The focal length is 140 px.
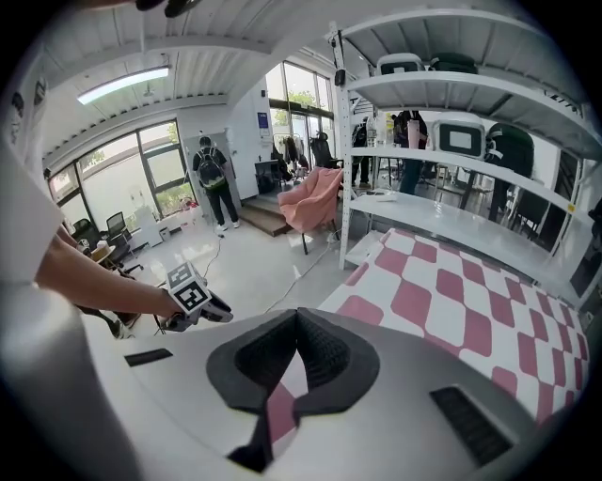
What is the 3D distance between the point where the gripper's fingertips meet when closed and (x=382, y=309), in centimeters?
18.0

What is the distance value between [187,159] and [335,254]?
3.181m

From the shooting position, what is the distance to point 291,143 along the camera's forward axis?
3876 millimetres

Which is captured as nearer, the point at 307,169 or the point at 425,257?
the point at 425,257

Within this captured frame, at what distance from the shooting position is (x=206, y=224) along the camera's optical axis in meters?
2.823

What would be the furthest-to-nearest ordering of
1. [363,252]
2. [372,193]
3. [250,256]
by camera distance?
1. [250,256]
2. [363,252]
3. [372,193]

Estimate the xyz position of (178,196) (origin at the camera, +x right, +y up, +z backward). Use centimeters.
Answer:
(-288.6, 99.6, -273.5)

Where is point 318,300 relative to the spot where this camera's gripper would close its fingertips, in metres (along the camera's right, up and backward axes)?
(0.160, -0.439, -0.967)

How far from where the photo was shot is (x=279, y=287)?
1236 mm

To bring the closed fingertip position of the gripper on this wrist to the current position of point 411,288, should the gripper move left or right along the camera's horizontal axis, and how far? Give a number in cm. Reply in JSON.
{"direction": "right", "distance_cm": 21.7}

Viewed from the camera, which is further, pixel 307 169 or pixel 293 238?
pixel 307 169

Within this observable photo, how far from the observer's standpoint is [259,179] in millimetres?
3411

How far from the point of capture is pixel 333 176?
159.0 cm

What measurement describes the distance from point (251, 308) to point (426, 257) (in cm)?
117.7

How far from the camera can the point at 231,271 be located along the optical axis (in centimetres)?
149.2

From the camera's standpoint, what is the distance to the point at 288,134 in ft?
13.430

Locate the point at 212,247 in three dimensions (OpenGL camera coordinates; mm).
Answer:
(-1325, -140, -1977)

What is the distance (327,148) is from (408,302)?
2737 millimetres

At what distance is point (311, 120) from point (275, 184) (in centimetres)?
327.6

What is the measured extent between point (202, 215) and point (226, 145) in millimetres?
1649

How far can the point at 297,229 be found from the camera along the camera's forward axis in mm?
1674

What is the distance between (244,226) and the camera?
2.488m

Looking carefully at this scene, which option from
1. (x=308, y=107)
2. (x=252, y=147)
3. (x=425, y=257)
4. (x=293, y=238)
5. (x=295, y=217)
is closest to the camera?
(x=425, y=257)

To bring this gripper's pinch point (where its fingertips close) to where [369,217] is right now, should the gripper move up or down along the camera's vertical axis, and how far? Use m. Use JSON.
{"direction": "up", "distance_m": 0.285}

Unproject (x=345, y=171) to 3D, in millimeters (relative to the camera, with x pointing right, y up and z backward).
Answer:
(320, 461, -900)

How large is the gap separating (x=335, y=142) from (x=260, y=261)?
240.69 inches
